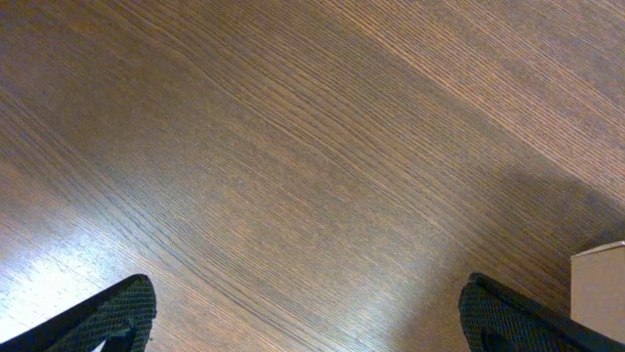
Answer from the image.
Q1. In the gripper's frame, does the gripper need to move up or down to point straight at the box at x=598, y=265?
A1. down

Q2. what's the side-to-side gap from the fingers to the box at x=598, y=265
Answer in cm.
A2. right by 21.8

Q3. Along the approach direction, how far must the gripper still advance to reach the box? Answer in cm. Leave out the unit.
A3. 11.6

